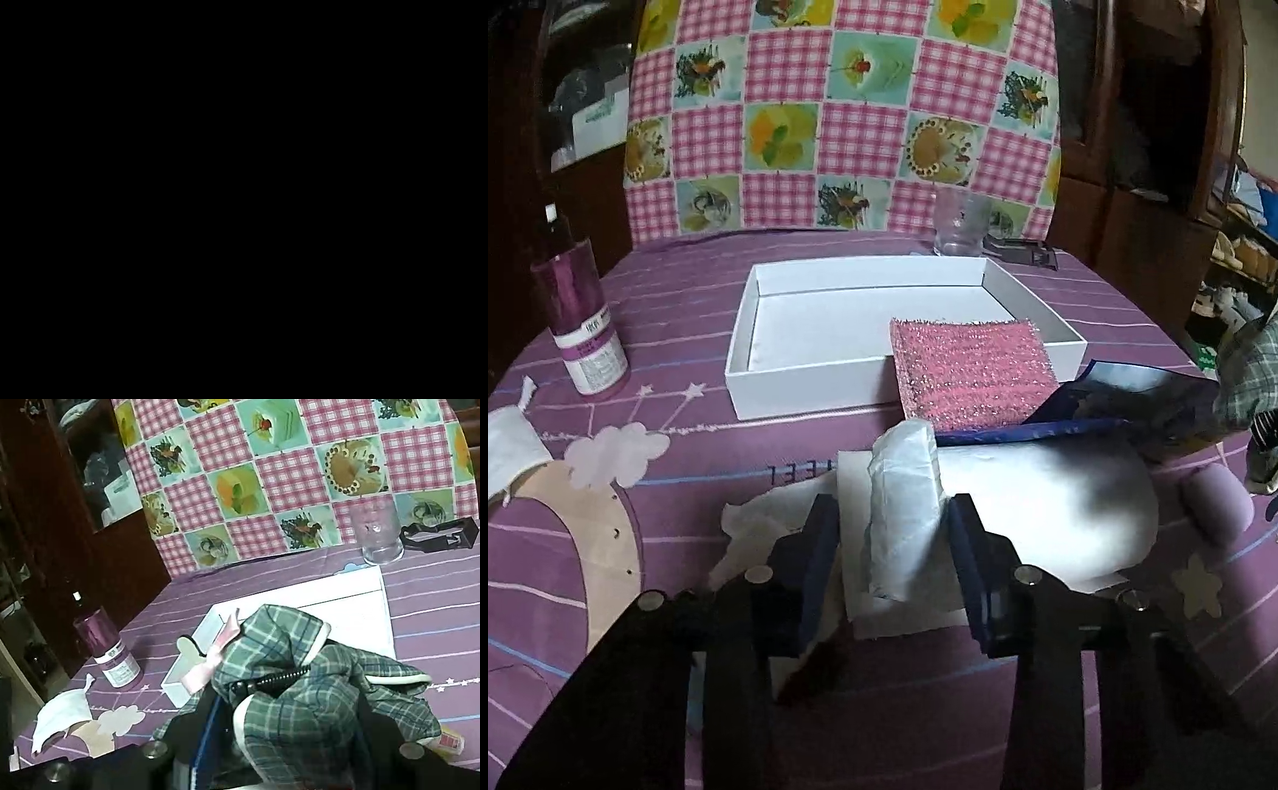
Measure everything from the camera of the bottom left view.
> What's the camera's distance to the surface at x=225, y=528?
767 millimeters.
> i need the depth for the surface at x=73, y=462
921 millimeters.
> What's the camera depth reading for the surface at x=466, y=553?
430 millimeters.
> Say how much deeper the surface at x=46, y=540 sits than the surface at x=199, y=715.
1040 millimeters.
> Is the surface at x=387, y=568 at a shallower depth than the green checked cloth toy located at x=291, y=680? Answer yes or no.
No.
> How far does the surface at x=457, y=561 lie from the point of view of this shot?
422 millimeters.
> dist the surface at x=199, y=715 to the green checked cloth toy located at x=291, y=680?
31 millimeters.
